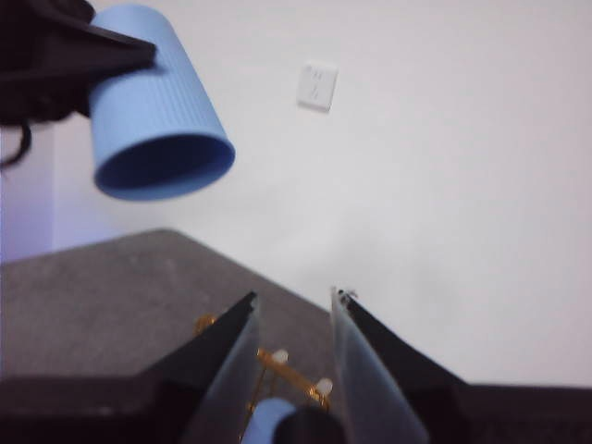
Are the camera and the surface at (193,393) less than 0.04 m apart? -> no
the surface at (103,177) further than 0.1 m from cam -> yes
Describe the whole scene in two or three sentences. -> A dark gripper at the upper left holds a light blue cup with its open end facing down, in front of a white wall with an outlet on it. Below is a dark gray surface with a wooden rack that has pale-tipped pegs, and another blue object is partly visible near it. The blurry fingers of the camera's own gripper fill the bottom of the view.
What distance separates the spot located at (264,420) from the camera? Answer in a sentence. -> I'd say 0.490 m.
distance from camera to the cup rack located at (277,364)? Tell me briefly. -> Maybe 0.552 m.
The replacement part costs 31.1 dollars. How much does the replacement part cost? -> 31.1 dollars
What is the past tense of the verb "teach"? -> Taught
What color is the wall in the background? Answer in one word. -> White
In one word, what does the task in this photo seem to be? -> Racking
